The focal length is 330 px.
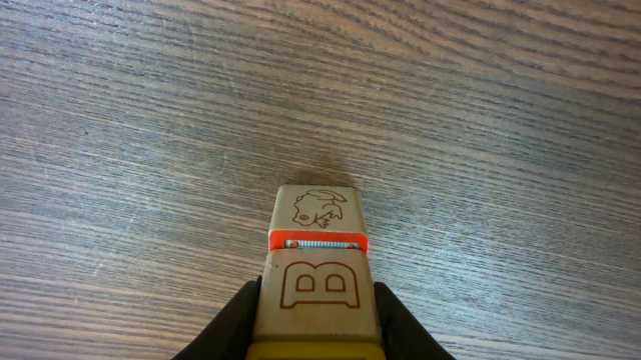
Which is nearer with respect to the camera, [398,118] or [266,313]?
[266,313]

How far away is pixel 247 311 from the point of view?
0.075 meters

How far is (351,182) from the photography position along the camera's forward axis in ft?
0.404

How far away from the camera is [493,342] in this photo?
162 mm

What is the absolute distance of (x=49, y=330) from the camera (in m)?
0.159

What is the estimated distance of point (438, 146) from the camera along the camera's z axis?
0.117 metres

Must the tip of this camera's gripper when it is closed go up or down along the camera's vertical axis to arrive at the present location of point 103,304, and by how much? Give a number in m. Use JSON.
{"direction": "down", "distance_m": 0.024}

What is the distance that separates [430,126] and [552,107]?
0.138 feet

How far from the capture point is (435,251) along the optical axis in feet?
0.450

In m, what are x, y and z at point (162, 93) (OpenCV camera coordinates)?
(-0.052, -0.029, 0.109)

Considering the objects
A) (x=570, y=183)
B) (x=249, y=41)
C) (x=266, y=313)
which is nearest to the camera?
(x=266, y=313)

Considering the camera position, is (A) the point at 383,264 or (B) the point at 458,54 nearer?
(B) the point at 458,54

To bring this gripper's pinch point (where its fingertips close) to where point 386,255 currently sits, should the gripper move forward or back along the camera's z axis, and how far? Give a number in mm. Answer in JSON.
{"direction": "forward", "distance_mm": 43}

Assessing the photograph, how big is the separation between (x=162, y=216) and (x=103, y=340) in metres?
0.087

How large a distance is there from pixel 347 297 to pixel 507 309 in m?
0.114

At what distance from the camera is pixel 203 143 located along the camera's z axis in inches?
4.58

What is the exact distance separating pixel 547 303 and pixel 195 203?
16.4 centimetres

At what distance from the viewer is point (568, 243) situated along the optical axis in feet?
0.444

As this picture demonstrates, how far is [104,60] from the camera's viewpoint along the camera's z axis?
104mm

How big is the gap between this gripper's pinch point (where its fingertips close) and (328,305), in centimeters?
1.8

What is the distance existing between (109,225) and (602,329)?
9.15 inches

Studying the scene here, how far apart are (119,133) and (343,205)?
0.083 m

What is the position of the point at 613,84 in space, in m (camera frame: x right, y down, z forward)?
(0.099, -0.032, 0.107)

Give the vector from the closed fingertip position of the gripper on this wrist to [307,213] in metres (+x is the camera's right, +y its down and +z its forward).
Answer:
(-0.003, -0.024, 0.010)

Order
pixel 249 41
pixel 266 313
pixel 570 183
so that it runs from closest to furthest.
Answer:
1. pixel 266 313
2. pixel 249 41
3. pixel 570 183

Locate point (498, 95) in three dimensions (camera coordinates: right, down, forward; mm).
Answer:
(61, -28, 109)
